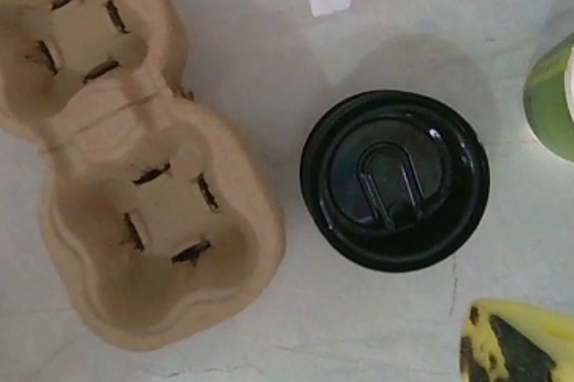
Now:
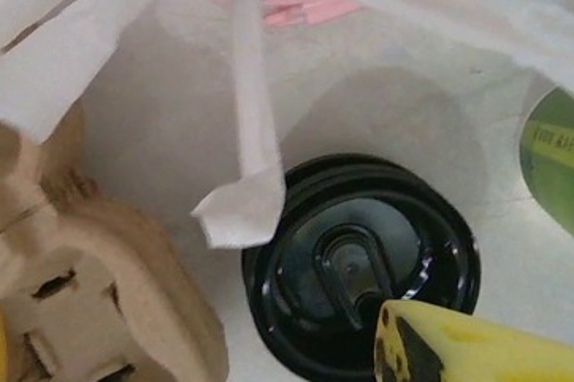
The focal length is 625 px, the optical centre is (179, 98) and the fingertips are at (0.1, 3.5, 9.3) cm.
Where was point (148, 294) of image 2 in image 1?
[236, 153]
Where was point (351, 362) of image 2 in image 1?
[384, 252]
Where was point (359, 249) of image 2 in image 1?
[394, 162]
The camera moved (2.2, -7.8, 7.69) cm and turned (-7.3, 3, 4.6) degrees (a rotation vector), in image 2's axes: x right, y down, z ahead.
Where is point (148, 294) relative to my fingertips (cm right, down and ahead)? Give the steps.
In image 1: (236, 153)
Lens distortion: small
Corrected for the turn = (236, 153) rotated by (7.3, -3, -4.6) degrees = (204, 70)
Shift in y = 70 − 294 = -224 px
Pixels from centre = 70 − 98 = -28 px
Depth = (focal length × move down − pixels from centre × move ahead) ÷ shift = (625 × (-7.8) − (-28) × 7.69) ÷ (-224) = (-4875 − (-215.32)) ÷ (-224) = -4659.68 ÷ (-224) = 20.8 cm
Right of the camera = (x − centre x) × depth ÷ focal length = (148 − 179) × 20.8 ÷ 625 = -1.0 cm
Down from the camera = (y − centre y) × depth ÷ focal length = (294 − 98) × 20.8 ÷ 625 = 6.5 cm
From the fingertips = (right, down, depth) − fingertips = (-1.0, 6.5, 20.8) − (0.1, 3.5, 9.3) = (-1.1, 3.0, 11.5) cm
Between the fingers? no
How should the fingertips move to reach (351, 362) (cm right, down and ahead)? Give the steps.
In image 1: (384, 252)
Lens distortion: small
Corrected for the turn = (384, 252) rotated by (7.3, -3, -4.6) degrees = (353, 153)
Shift in y = 153 − 362 = -209 px
Pixels from centre = 153 − 98 = 55 px
Depth = (focal length × move down − pixels from centre × move ahead) ÷ shift = (625 × (-7.8) − 55 × 7.69) ÷ (-209) = (-4875 − 422.95) ÷ (-209) = -5297.95 ÷ (-209) = 25.3 cm
Right of the camera = (x − centre x) × depth ÷ focal length = (351 − 179) × 25.3 ÷ 625 = 7.0 cm
Down from the camera = (y − centre y) × depth ÷ focal length = (362 − 98) × 25.3 ÷ 625 = 10.7 cm
From the fingertips = (right, down, depth) − fingertips = (7.0, 10.7, 25.3) − (0.1, 3.5, 9.3) = (6.9, 7.2, 16.0) cm
Between the fingers? no
